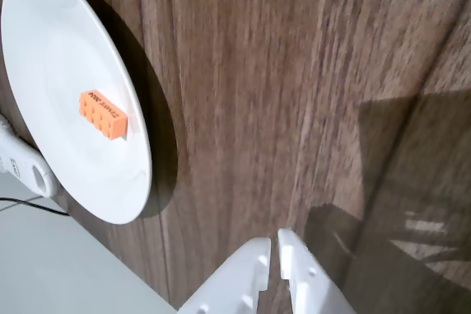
### On screen, is the block located at (x=102, y=114) positioned down or up compared with the plate located at (x=49, y=42)?
down

### Is the block located at (x=102, y=114) too wide for a parallel gripper with a 4.1 cm stroke? Yes or no?
no

